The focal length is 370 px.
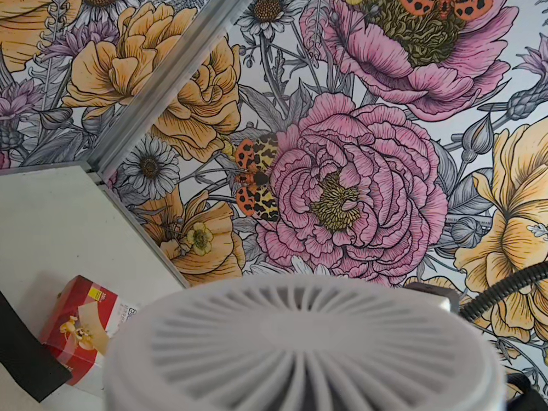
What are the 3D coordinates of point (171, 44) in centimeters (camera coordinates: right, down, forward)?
(-17.9, -26.8, 68.0)

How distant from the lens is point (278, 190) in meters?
0.710

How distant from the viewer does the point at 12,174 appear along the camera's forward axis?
59.4 centimetres

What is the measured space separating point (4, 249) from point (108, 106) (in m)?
0.295

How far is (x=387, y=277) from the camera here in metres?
0.677

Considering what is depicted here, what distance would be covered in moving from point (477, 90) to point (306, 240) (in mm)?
382

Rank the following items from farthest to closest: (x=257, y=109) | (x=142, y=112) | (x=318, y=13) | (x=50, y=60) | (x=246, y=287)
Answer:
(x=142, y=112) → (x=257, y=109) → (x=318, y=13) → (x=50, y=60) → (x=246, y=287)

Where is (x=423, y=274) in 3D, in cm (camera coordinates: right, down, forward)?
(27.7, 12.0, 65.8)

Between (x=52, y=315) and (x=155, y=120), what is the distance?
1.334 feet

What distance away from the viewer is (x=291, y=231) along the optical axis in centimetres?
71.6

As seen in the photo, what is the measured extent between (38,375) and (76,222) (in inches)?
10.88

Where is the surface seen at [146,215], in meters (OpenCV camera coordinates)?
(-0.265, 0.020, 0.801)

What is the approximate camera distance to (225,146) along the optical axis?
0.724 metres

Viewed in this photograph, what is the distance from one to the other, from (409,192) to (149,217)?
1.736 feet

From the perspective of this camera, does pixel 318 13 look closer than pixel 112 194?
Yes

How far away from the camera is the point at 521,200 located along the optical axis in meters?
0.588

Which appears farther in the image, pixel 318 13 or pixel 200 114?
pixel 200 114

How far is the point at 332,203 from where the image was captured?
684 mm

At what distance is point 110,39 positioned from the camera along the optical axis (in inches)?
22.19

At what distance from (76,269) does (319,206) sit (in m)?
0.406

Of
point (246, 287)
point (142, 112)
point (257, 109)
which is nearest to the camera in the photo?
point (246, 287)

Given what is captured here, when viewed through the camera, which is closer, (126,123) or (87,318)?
(87,318)

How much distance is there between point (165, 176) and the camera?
772 mm
